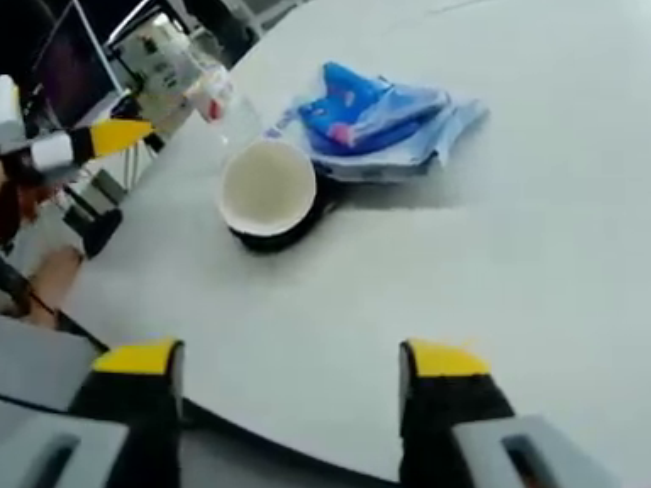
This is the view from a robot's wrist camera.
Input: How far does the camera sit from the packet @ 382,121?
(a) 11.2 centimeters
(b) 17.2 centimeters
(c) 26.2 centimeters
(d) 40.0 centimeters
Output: (c) 26.2 centimeters
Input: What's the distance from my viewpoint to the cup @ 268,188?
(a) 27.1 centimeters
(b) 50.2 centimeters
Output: (a) 27.1 centimeters
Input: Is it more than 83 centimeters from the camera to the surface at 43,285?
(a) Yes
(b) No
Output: (b) No
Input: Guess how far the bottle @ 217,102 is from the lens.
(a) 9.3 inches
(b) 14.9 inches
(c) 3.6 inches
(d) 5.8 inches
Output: (b) 14.9 inches
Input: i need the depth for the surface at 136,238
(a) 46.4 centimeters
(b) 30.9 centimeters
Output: (a) 46.4 centimeters
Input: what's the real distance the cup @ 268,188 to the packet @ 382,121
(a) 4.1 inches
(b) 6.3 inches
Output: (a) 4.1 inches
